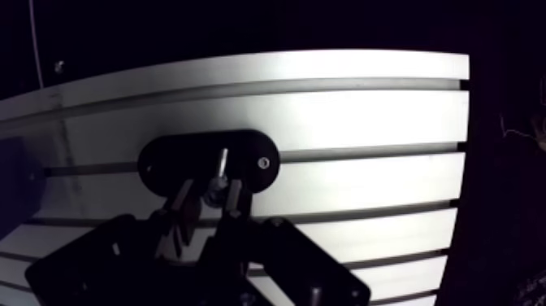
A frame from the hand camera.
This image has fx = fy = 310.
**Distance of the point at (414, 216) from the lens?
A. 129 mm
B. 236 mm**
B

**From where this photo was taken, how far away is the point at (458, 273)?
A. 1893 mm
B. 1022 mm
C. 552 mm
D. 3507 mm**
B

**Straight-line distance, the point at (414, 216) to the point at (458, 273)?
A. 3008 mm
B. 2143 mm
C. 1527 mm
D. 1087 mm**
D

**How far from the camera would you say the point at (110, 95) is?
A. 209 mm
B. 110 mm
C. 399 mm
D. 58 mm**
A

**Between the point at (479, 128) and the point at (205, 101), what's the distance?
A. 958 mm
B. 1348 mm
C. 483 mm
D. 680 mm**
A

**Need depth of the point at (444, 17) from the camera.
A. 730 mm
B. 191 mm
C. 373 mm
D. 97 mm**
B

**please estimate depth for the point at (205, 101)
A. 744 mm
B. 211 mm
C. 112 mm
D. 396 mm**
B

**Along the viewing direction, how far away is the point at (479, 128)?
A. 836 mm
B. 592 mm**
A

